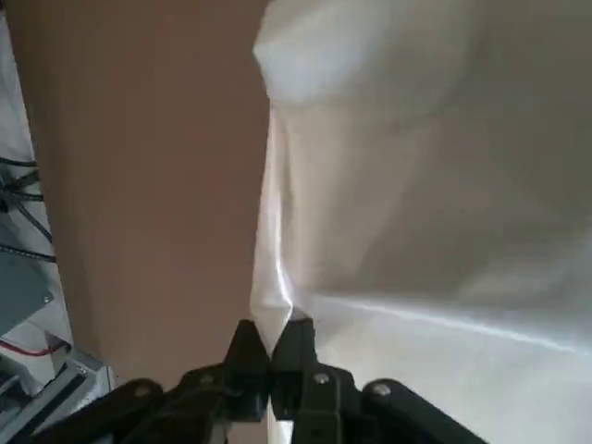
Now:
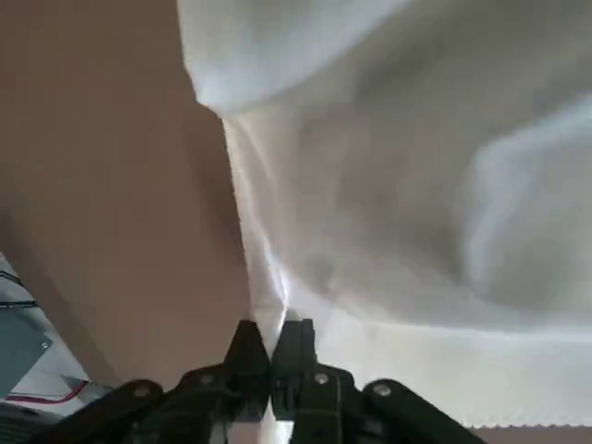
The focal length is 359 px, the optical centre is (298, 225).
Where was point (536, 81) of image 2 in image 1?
[553, 212]
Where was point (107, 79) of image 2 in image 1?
[205, 102]
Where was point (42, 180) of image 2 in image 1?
[110, 160]
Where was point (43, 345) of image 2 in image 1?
[45, 299]
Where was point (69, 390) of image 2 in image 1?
[46, 346]
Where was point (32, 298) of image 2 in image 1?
[53, 254]
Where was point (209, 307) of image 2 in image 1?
[215, 310]
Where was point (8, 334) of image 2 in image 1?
[18, 280]
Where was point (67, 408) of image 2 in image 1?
[36, 363]
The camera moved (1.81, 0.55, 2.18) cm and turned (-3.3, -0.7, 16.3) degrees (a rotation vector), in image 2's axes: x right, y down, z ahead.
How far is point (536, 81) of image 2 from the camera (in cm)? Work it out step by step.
Match in image 1: (553, 212)
Lens distortion: small
With the camera's turn undone = (553, 212) rotated by (3.3, 0.7, -16.3) degrees = (545, 118)
Disparity in y = 118 - 81 = 37 px
Pixels from centre = 118 - 225 = -107 px
Depth = (focal length · move down - pixels from centre · move ahead) / disparity = (359 · 0.55 - (-107) · 2.18) / 37 = (197.45 - (-233.26)) / 37 = 430.71 / 37 = 11.6 cm
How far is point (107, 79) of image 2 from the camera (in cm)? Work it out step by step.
Match in image 1: (205, 102)
Lens distortion: small
With the camera's turn undone = (205, 102) rotated by (3.3, 0.7, -16.3) degrees = (174, 110)
Disparity in x = 174 - 107 = 67 px
Pixels from centre = 174 - 298 = -124 px
Depth = (focal length · move right - pixels from centre · move ahead) / disparity = (359 · 1.81 - (-124) · 2.18) / 67 = (649.79 - (-270.32)) / 67 = 920.11 / 67 = 13.7 cm
